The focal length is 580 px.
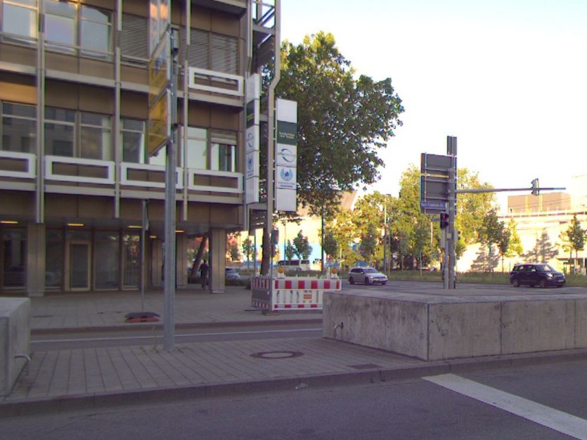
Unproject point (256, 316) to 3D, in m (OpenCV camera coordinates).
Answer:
(-0.94, 2.50, 15.95)

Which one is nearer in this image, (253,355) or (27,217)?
(253,355)

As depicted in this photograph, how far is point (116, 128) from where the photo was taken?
83.6ft

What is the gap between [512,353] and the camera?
7503 millimetres

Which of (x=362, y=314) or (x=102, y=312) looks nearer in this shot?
(x=362, y=314)

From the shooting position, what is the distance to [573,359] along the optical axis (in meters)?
7.54

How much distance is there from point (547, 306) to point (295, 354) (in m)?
3.76

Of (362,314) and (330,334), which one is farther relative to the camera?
(330,334)

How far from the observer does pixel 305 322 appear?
15.2 meters

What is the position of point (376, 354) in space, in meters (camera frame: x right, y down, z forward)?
(1.13, 1.78, 7.84)

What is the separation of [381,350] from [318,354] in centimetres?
95

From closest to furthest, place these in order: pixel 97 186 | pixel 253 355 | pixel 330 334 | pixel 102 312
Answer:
pixel 253 355
pixel 330 334
pixel 102 312
pixel 97 186

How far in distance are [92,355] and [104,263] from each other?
35.1 m

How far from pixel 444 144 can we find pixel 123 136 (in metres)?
15.6

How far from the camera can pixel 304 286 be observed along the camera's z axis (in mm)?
17897

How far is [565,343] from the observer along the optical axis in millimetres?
8139

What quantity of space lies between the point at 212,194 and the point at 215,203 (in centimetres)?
116

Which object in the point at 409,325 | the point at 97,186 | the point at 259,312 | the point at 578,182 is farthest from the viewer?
the point at 578,182

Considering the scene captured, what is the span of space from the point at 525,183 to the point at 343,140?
1062cm

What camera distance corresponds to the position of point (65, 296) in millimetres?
24737

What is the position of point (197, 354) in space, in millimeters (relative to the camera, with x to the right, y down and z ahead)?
(-1264, 1774, 8221)

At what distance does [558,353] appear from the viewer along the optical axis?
7.71 m

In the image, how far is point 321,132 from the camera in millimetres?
36259
